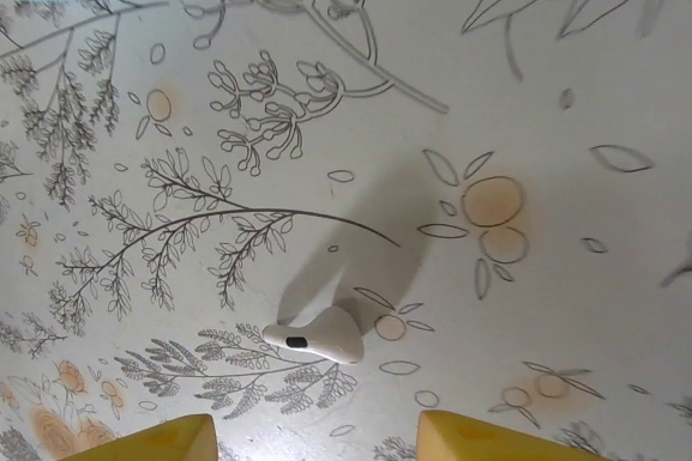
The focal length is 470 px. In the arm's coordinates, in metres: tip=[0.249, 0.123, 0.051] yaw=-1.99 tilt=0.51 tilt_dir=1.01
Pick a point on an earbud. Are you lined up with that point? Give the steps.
Earbud: at (320, 333)
Where the gripper would land: (387, 341)
Gap right in the picture ≈ -0.013 m
Gap up in the picture ≈ 0.005 m
Picture right, in the arm's axes = (cos(yaw), sin(yaw)) = (cos(-1.99), sin(-1.99)) = (-0.407, -0.913)
Picture up, in the arm's axes = (-sin(yaw), cos(yaw)) = (0.913, -0.407)
Move = gap right × picture right + gap up × picture up = -0.013 × (-0.407, -0.913) + 0.005 × (0.913, -0.407) = (0.010, 0.010) m
New position = tip + move = (0.249, 0.123) + (0.010, 0.010) = (0.259, 0.133) m
Length of the move = √(0.010² + 0.010²) = 0.014 m
Lined up (within 0.02 m)? 0.014 < 0.02, so yes
